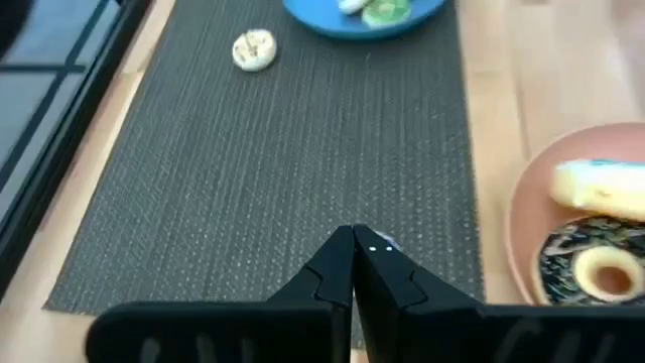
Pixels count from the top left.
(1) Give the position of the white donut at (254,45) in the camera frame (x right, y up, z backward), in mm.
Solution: (-77, 151, -355)
